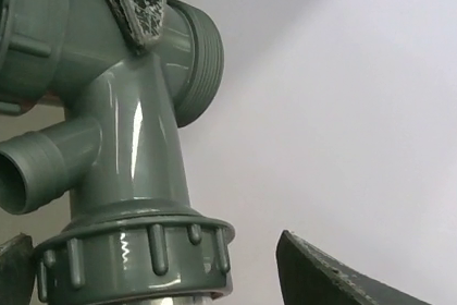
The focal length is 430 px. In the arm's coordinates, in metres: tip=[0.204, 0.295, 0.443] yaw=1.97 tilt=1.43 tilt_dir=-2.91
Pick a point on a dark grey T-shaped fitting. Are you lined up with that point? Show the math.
Dark grey T-shaped fitting: at (27, 31)
Spot straight below the gripper: (157, 244)
Gap right in the picture: about -0.065 m
Gap up in the picture: about 0.044 m
Picture right, in the arm's axes = (cos(yaw), sin(yaw)) = (cos(1.97), sin(1.97)) = (-0.389, 0.921)
Picture up, in the arm's axes = (-sin(yaw), cos(yaw)) = (-0.921, -0.389)
Move = gap right * picture right + gap up * picture up = -0.065 * (-0.389, 0.921) + 0.044 * (-0.921, -0.389) = (-0.015, -0.077) m
New position = tip + move = (0.204, 0.295) + (-0.015, -0.077) = (0.189, 0.218) m
Distance to move = sqrt((-0.015)^2 + (-0.077)^2) = 0.078 m
Lined up (within 0.02 m)? 0.078 >= 0.02, so no
